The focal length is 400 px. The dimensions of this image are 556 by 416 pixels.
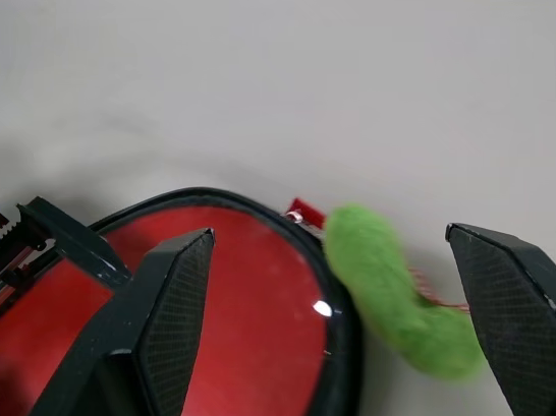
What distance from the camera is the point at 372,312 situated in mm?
147

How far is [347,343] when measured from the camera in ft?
0.501

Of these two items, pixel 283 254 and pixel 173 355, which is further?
pixel 283 254

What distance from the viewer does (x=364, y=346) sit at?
0.159 m

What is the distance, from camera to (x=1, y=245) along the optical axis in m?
0.201

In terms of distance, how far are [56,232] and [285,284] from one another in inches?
4.24

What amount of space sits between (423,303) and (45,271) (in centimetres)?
17.8

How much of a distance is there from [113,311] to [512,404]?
0.076 m

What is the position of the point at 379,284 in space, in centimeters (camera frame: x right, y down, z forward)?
(3.8, 2.8, 14.6)

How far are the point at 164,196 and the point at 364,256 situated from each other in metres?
0.120

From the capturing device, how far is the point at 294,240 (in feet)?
0.606

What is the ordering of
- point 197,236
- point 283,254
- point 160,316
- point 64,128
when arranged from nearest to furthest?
point 160,316 < point 197,236 < point 283,254 < point 64,128

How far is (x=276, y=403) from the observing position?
0.486 feet

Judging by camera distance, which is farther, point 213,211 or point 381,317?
point 213,211

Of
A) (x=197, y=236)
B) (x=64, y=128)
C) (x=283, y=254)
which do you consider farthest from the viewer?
(x=64, y=128)

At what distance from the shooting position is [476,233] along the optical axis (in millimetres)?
91

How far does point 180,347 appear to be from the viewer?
77 mm

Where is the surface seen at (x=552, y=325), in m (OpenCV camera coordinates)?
(0.045, 0.019, 0.063)

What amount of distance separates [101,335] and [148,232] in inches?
5.97

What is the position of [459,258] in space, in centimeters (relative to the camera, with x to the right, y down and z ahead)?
(4.6, 1.3, 9.9)

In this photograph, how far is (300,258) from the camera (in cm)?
17.9

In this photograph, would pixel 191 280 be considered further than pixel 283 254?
No

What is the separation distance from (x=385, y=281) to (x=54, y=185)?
0.743 feet
